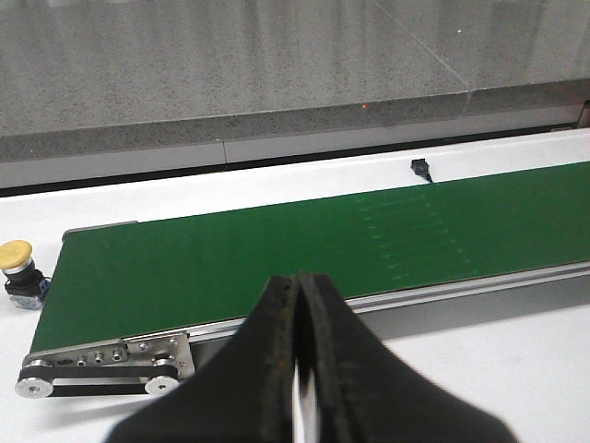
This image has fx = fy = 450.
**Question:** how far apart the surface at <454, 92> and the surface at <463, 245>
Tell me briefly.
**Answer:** Close to 299 millimetres.

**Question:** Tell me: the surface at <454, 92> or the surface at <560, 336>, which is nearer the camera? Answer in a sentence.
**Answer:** The surface at <560, 336> is in front.

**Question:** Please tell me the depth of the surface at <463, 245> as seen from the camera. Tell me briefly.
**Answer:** Maybe 456 millimetres.

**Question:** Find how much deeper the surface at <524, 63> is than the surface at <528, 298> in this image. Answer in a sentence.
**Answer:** The surface at <524, 63> sits 257 millimetres further back.

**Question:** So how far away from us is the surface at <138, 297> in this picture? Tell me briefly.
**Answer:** Looks like 418 millimetres.

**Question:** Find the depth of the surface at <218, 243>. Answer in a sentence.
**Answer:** The camera is 470 millimetres from the surface at <218, 243>.

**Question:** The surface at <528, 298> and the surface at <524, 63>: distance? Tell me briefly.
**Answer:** About 435 millimetres, straight-line.

